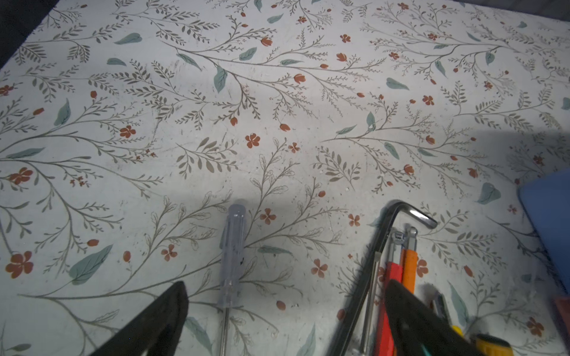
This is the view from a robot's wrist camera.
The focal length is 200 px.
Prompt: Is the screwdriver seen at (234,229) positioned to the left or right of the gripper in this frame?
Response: Looks like left.

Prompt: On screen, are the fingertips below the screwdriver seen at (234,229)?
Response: Yes.

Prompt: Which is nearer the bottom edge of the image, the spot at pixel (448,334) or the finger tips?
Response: The spot at pixel (448,334) is closer to the bottom edge than the finger tips.

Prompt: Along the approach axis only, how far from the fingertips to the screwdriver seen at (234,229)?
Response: I'd say 7 cm.

